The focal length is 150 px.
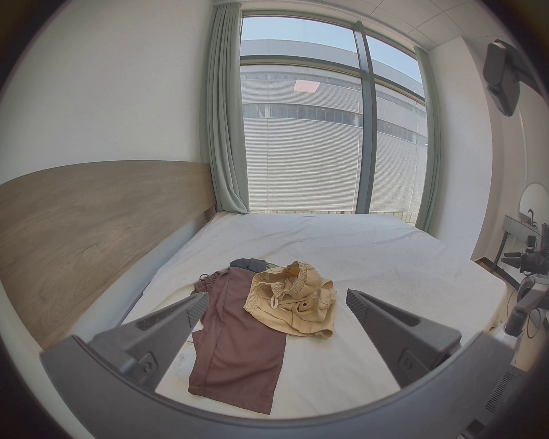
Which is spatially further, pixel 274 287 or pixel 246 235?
pixel 246 235

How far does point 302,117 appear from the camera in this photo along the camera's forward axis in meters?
1.29

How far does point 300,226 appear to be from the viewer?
112.0 cm

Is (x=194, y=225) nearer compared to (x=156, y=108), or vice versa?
(x=156, y=108)

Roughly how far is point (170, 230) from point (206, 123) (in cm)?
100.7

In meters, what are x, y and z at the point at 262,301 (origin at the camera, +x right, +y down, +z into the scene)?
(-0.033, 0.242, 0.404)

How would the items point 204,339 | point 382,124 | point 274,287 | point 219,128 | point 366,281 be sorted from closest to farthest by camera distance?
point 204,339, point 274,287, point 366,281, point 219,128, point 382,124

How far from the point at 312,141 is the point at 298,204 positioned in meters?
0.68

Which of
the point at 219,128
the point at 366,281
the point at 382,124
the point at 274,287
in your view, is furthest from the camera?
the point at 382,124

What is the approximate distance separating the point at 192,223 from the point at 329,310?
977mm

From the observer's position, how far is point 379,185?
1.45 meters

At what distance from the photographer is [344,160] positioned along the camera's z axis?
1463 millimetres

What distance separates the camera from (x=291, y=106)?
124.5cm

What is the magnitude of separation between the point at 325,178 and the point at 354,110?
2.872 feet

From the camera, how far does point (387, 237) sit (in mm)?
915

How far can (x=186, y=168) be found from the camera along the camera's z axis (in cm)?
87.1

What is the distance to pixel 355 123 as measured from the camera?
1332 mm

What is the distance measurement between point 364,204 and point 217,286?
164.5cm

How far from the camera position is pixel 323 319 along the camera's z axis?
0.35 meters

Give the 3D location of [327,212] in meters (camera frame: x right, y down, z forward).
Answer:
(0.570, -0.076, 1.523)

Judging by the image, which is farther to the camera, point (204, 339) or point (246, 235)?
point (246, 235)

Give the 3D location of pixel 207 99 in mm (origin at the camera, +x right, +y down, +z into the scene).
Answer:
(-589, -1062, 1013)

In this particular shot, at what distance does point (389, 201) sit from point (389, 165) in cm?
43.1
